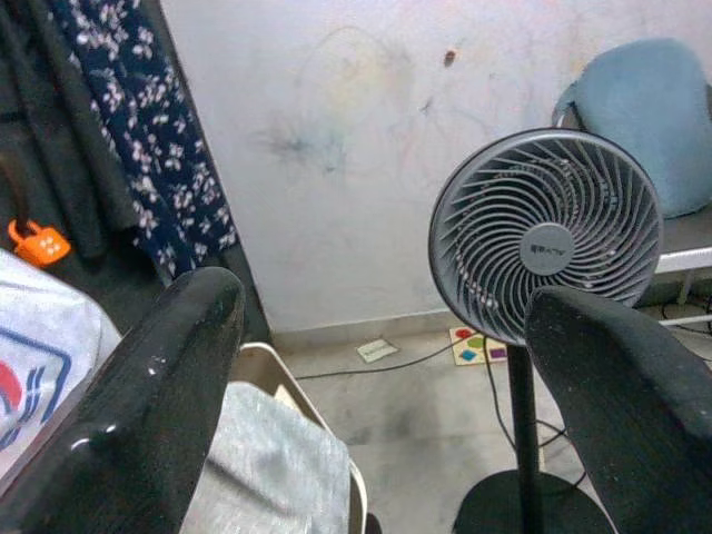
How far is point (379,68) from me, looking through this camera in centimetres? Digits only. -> 120.3
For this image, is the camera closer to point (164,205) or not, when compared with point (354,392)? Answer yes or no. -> Yes
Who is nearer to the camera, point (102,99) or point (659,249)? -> point (659,249)
